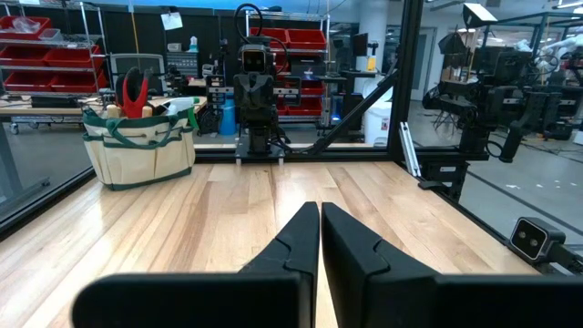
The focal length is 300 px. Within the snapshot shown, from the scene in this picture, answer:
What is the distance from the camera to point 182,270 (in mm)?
363

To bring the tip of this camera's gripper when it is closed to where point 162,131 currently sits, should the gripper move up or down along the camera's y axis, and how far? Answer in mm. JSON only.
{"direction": "up", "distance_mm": 88}

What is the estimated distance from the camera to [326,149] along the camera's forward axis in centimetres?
80.9

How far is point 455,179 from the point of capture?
82.1cm

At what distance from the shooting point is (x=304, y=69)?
435.5 centimetres

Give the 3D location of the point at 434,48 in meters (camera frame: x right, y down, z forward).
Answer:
(2.414, -2.030, 5.042)

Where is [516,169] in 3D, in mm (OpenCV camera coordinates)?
(2523, 28, 3300)

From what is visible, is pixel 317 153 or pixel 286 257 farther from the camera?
pixel 317 153

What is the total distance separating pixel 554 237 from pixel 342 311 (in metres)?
0.433

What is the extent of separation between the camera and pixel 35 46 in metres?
3.959

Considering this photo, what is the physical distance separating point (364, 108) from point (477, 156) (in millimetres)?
366

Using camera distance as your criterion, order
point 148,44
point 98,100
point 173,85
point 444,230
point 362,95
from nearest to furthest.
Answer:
point 444,230
point 98,100
point 173,85
point 362,95
point 148,44

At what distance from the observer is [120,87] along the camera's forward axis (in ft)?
1.984

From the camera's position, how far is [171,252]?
1.302ft

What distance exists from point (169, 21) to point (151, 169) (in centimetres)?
462.3

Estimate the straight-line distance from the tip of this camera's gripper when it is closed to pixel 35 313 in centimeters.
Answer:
35.3

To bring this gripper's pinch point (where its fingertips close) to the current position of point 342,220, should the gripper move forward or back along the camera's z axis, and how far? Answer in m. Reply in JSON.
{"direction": "back", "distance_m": 0.023}

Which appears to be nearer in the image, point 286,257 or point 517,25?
point 286,257

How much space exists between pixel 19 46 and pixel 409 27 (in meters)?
5.289

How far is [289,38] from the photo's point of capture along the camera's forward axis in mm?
4288

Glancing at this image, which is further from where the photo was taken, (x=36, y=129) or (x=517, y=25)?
(x=517, y=25)

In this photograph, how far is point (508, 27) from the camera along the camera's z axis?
4.726 m

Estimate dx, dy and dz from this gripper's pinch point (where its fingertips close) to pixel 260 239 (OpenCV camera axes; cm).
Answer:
(-6.0, 8.8, 32.4)

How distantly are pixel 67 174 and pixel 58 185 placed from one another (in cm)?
288.9

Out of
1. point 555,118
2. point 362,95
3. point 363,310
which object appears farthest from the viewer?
point 362,95

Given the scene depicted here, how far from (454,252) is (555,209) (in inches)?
110.31

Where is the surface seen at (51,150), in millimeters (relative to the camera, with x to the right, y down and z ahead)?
(-2895, -188, 3479)
